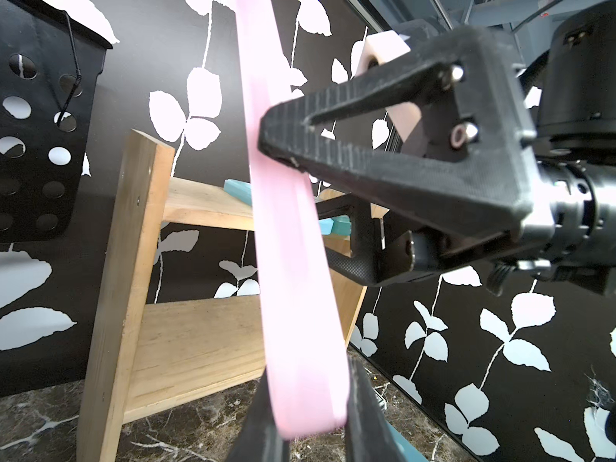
What's the depth of the spot at pixel (551,380) in this frame (cm)?
About 59.1cm

Range to the spot at pixel (73,412) (cm)?
About 48.7cm

Okay, the spot at pixel (401,333) versus the spot at pixel (583,334): which one's closer to the camera?
The spot at pixel (583,334)

Report the depth value at the spot at pixel (222,60). Report lengths in cm.
About 55.0cm

